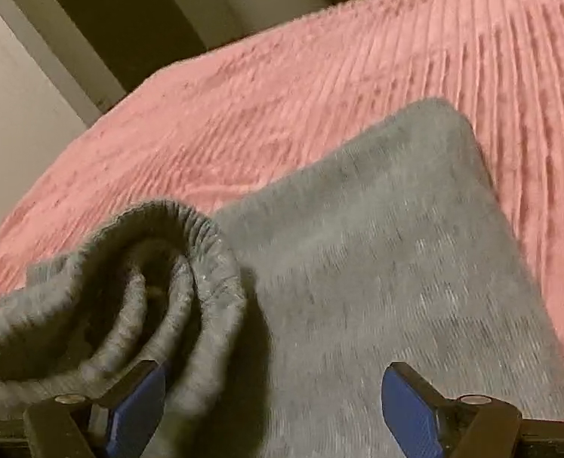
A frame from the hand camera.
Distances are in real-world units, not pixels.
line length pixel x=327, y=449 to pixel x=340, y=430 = 0.008 meters
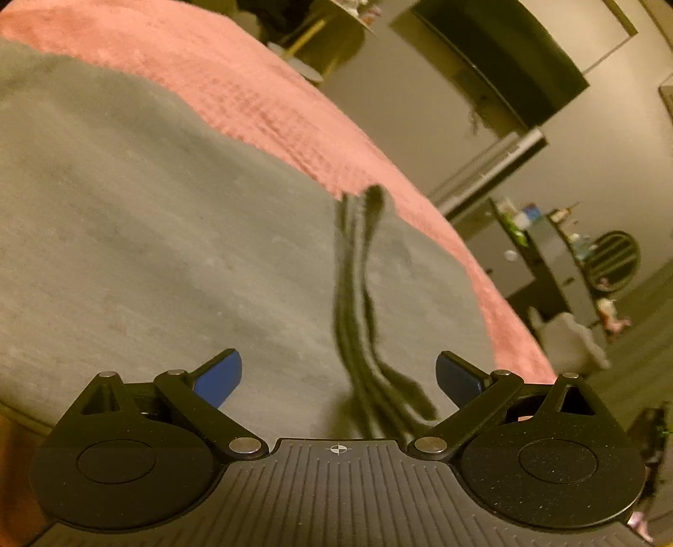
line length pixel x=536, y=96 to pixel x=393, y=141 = 1.059 meters
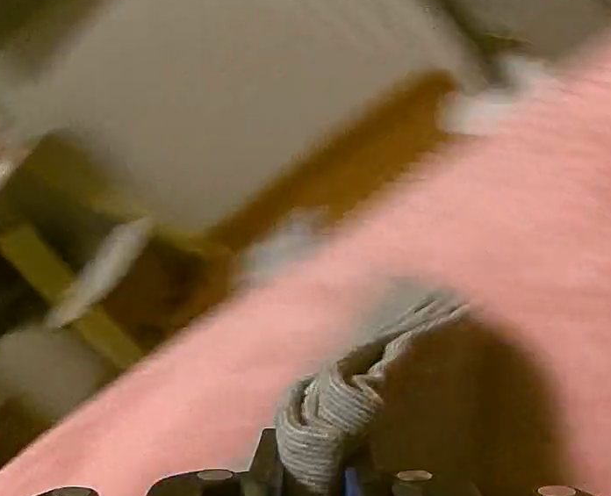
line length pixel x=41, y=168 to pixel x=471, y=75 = 1.431 meters
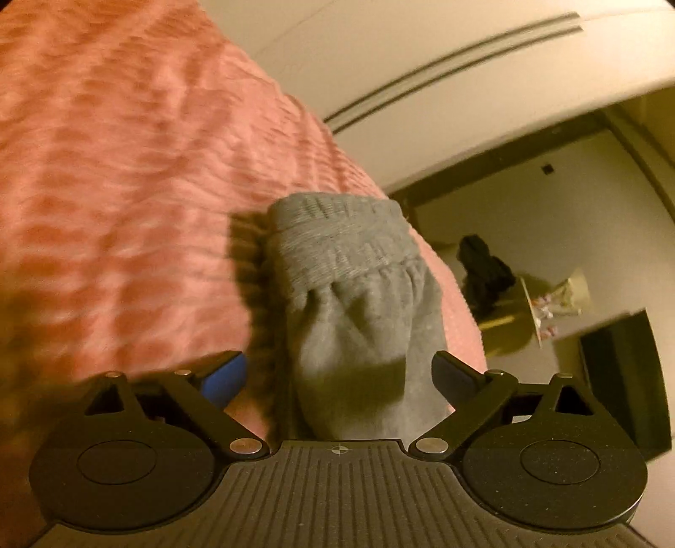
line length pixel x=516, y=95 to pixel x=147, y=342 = 1.512 meters
